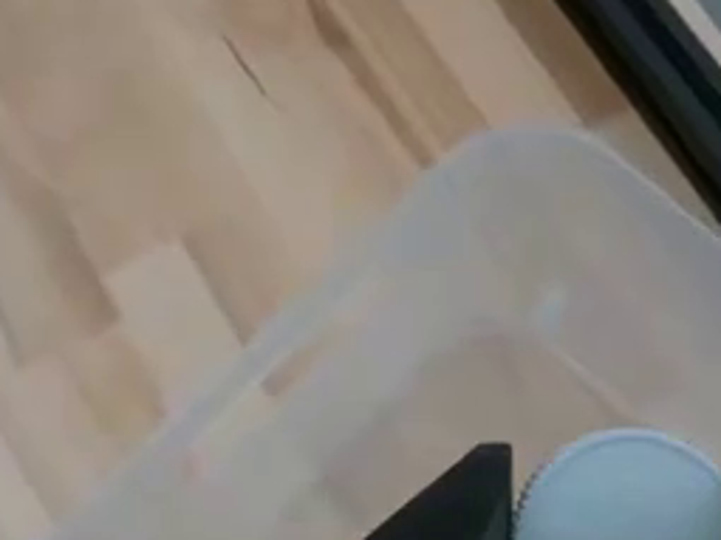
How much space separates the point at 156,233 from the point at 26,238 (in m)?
0.033

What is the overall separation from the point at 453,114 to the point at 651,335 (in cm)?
8.8

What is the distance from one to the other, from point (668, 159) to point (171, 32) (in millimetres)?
153

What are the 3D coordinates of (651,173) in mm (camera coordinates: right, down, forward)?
(87, -29, 265)

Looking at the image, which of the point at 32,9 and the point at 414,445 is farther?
the point at 32,9

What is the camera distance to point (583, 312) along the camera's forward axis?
0.817 feet

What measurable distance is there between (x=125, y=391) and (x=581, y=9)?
0.176m

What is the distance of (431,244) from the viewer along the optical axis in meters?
0.260

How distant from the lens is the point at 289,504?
0.769ft

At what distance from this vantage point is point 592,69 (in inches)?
11.01

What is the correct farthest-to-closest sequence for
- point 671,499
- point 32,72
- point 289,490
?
point 32,72 → point 289,490 → point 671,499

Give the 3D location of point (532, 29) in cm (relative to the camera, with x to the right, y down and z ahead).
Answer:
(5.5, -7.5, 28.6)

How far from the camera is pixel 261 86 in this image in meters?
0.283

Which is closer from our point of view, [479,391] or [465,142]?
[479,391]

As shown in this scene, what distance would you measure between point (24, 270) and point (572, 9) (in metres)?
0.176

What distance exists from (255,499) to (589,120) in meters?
0.145

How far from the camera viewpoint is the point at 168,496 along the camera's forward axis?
0.238m

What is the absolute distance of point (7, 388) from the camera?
0.252 meters

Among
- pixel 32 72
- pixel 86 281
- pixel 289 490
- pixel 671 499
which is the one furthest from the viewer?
pixel 32 72

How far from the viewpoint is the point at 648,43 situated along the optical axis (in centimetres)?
27.0

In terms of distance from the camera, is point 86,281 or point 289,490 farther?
point 86,281

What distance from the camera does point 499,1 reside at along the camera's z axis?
29.1 cm

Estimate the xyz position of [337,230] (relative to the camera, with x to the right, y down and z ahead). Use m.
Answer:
(-0.005, -0.011, 0.264)
